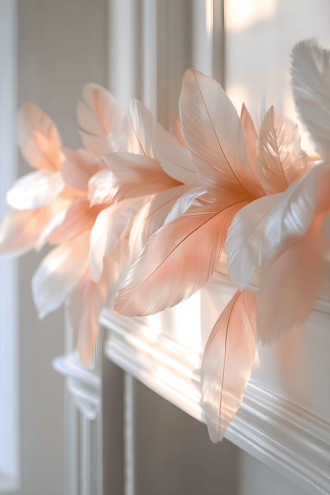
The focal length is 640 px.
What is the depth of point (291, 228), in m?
0.46
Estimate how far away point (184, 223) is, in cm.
56.9
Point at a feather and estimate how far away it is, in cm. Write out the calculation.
Position in the image: (229, 362)
Endpoints: (213, 440), (244, 292)
Size in the image = √((244 - 213)² + (440 - 292)²) = 151 px
Physical size ≈ 13.0 cm
Distance from the camera = focal length × physical size / size in the image = 640 × 13.0 / 151 = 55.1 cm
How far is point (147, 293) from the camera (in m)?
0.55
